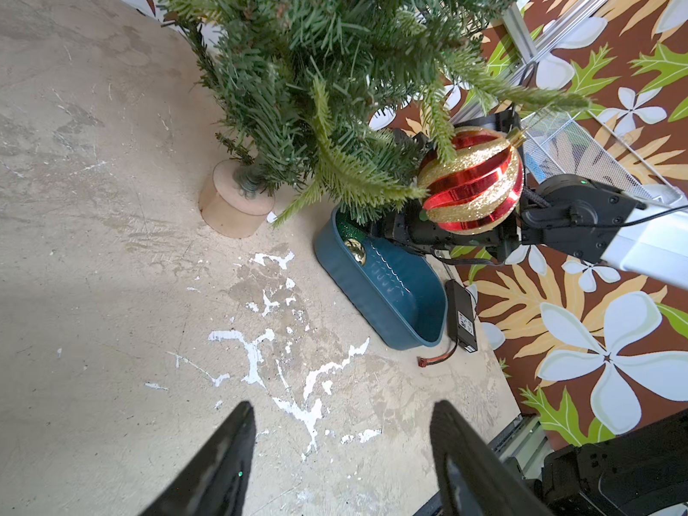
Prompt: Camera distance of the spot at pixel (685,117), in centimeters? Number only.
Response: 54.0

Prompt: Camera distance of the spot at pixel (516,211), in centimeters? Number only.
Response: 27.4

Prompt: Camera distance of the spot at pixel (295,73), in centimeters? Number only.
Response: 16.6

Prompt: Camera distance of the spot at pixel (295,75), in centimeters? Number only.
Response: 16.7

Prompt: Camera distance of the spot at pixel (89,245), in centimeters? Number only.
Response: 25.4

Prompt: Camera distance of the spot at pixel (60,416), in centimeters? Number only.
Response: 19.8

